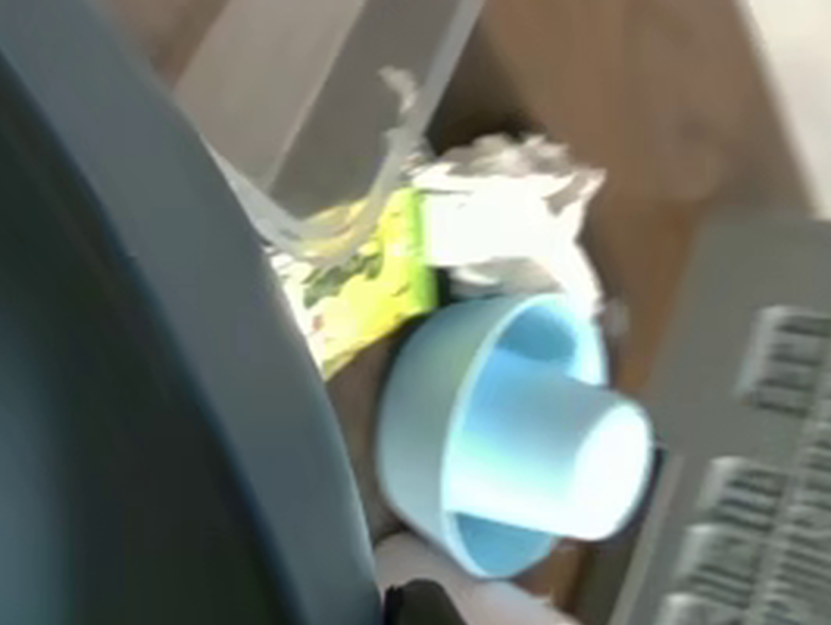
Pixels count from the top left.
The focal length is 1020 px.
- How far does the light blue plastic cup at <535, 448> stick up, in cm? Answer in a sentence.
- As it sits, the light blue plastic cup at <535, 448> is 8.9 cm tall.
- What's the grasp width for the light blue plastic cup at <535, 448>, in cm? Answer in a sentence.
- The width of the light blue plastic cup at <535, 448> is 7.7 cm.
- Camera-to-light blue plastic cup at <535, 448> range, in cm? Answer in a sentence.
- From the viewpoint of this photo, the light blue plastic cup at <535, 448> is 39.0 cm away.
